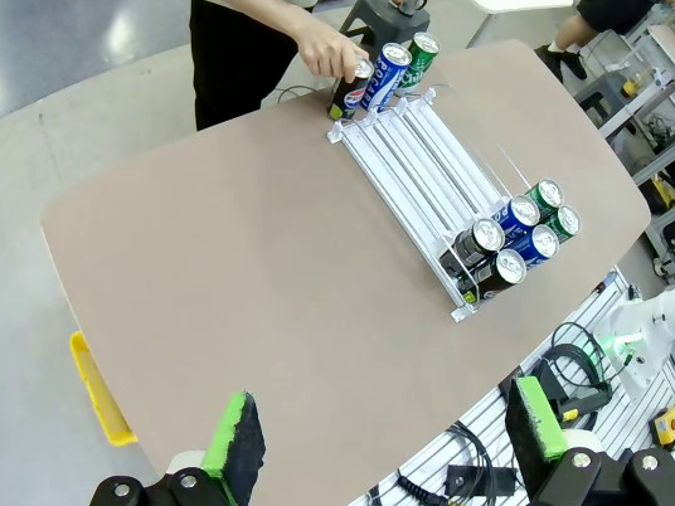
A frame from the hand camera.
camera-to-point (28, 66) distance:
1.623 metres.
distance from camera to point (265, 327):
0.617 metres.
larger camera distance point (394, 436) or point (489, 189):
Point (489, 189).
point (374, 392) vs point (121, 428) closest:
Point (374, 392).
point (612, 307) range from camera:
0.997 metres.
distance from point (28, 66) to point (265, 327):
1.912 metres.
